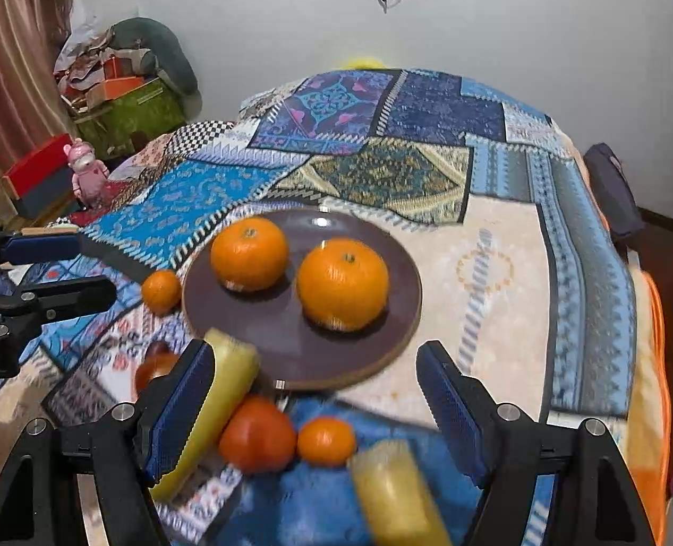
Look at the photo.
Could you estimate how far the spot at pixel 578,338 is from the camera?
(1) 83 cm
(2) 20 cm
(3) 32 cm
(4) 52 cm
Answer: 2
How much distance separates the camera from the brown plate seen at 303,359?
(1) 23 cm
(2) 11 cm
Answer: 1
depth from camera for the mandarin seen at 325,441
(1) 17 cm
(2) 10 cm
Answer: 1
When you look at this photo, can you tell me which of the two, the patchwork cloth seen at 492,252 or the tomato seen at 255,434, is positioned farther away from the camera that took it?
(1) the patchwork cloth
(2) the tomato
Answer: 1
I want to know how far the spot at pixel 107,332 is from the camera.
(1) 23 cm
(2) 76 cm
(3) 42 cm
(4) 140 cm
Answer: 1
